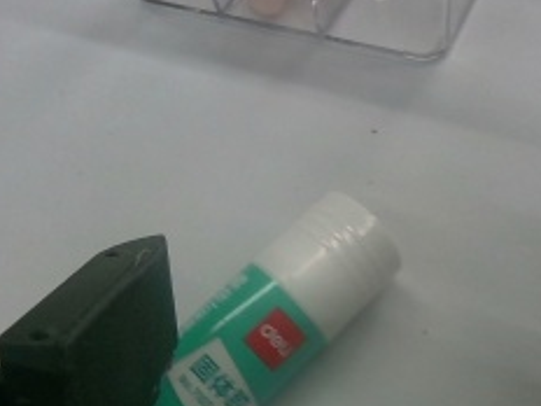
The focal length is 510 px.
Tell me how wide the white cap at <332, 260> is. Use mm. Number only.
25
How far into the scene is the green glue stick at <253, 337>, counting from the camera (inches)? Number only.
4.1
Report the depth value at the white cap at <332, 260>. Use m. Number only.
0.111
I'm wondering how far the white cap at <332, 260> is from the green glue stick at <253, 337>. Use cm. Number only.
2.4
